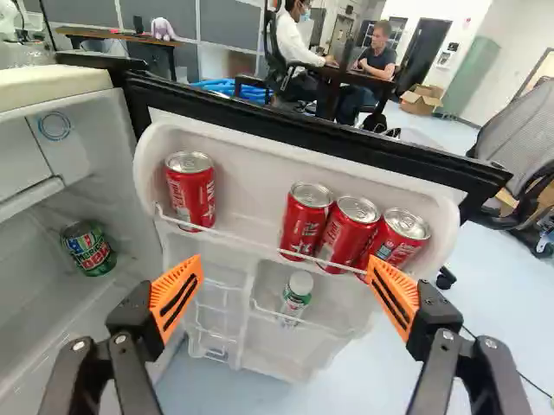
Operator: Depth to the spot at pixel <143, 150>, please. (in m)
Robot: The camera is 0.235 m from the spot at pixel <143, 150>.
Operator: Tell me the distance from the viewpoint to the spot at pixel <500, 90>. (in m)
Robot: Its depth is about 4.629 m.
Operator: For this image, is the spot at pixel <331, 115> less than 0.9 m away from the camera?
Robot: No.
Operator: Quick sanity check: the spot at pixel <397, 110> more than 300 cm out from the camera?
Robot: Yes.
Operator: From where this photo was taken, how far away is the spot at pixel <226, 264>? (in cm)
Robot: The spot at pixel <226, 264> sits about 37.7 cm away.
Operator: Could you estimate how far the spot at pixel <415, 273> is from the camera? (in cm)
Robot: Estimated at 26.2 cm.
